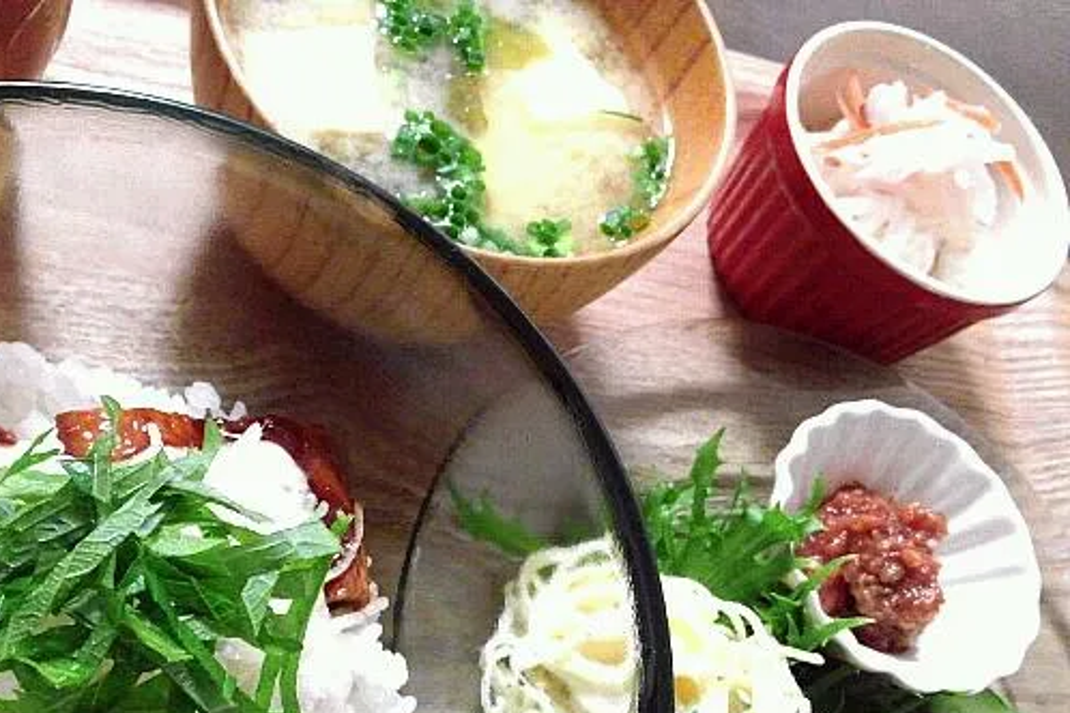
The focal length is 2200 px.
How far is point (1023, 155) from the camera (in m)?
0.434
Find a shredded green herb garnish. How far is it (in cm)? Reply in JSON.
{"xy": [112, 613], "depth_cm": 29.2}
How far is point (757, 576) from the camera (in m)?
0.391
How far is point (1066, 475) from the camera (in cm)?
43.8
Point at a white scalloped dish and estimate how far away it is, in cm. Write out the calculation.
Location: (963, 555)
Opposite edges: (845, 404), (1010, 673)
Apparent size = √((1010 - 845)² + (673 - 404)²) = 316 px
Actual size ≈ 5.9 cm
Distance from the camera = focal length × actual size / apparent size = 2200 × 5.9 / 316 = 41.1 cm
